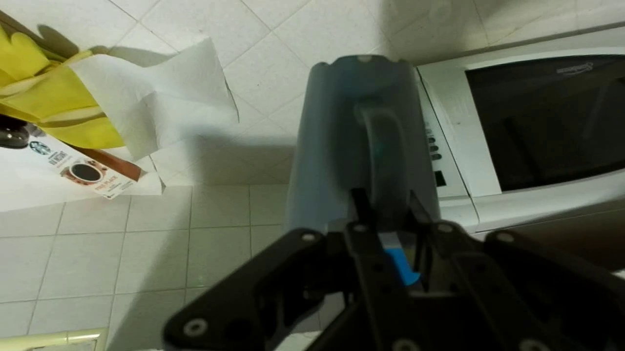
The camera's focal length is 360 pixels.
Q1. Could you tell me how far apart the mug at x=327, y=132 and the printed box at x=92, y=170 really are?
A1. 56.5 cm

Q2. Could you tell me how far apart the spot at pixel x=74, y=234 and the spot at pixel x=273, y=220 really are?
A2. 35.1 cm

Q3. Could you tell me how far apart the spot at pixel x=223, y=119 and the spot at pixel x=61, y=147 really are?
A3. 25.4 cm

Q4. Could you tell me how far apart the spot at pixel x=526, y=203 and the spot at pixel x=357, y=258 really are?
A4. 33.7 cm

